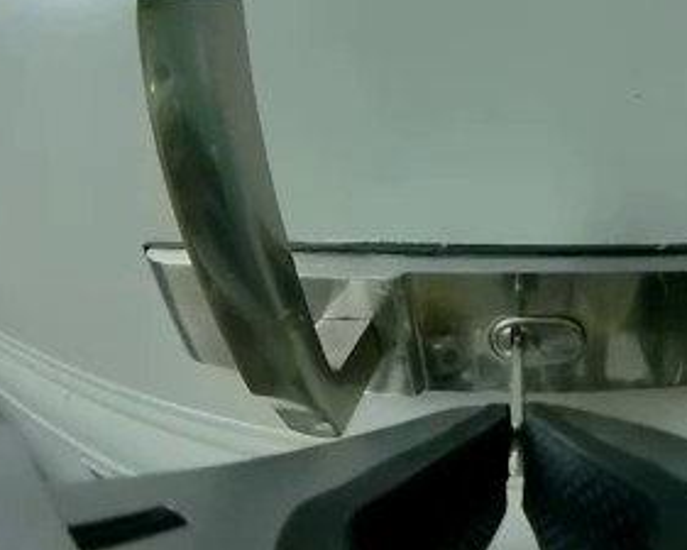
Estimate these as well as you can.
How far into the scene is the lever handle near (231, 211), counting from the camera? (Unit: meters)
0.09 meters

Which is at a greater distance from the camera, the keyhole near (529, 338) or the point at (235, 64)?
The keyhole near (529, 338)

Which is nearer to the camera, would you say: the brushed-metal lock plate near (585, 316) or the point at (446, 363)?
The brushed-metal lock plate near (585, 316)

